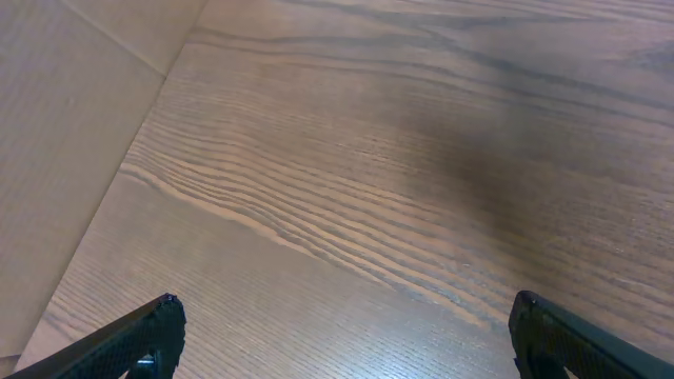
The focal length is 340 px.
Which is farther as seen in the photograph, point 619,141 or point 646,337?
point 619,141

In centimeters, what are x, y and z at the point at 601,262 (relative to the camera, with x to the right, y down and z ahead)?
(19.6, 5.4, 25.3)

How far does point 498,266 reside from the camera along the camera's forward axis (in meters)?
0.27

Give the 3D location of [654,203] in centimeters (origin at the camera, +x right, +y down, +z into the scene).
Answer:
(23.7, 1.0, 25.4)

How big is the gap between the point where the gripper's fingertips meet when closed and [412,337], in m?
0.21

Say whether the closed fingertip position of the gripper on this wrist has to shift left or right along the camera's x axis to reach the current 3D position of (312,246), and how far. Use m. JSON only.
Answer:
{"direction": "left", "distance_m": 0.025}

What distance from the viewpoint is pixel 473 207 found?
0.958 ft

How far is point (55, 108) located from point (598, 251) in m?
0.52

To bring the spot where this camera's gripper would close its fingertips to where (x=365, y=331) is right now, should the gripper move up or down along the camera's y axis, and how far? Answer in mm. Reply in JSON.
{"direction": "down", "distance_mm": 85}

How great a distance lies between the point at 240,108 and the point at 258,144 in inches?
2.26

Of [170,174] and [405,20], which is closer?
[405,20]

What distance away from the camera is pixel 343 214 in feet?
1.07

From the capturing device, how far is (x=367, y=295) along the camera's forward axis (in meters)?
0.30

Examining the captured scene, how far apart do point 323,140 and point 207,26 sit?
0.860 ft

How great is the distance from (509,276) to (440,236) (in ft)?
0.20

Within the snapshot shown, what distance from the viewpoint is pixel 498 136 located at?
30.4 cm

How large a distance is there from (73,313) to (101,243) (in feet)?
0.27

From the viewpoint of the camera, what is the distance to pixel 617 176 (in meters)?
0.27

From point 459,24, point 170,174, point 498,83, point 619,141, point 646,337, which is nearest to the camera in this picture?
point 646,337

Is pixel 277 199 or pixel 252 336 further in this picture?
pixel 277 199

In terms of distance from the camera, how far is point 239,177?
0.38 meters

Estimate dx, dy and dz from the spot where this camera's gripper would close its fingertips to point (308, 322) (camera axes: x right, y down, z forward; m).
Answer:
(-0.027, 0.085, 0.210)

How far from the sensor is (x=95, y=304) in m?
0.38

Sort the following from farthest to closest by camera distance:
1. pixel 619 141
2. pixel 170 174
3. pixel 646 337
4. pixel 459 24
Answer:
pixel 170 174 → pixel 459 24 → pixel 619 141 → pixel 646 337

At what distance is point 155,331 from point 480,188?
0.896 ft

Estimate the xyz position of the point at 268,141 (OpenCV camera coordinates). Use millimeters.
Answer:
(-79, -54, 378)

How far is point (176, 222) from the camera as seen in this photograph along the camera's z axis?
38.2cm
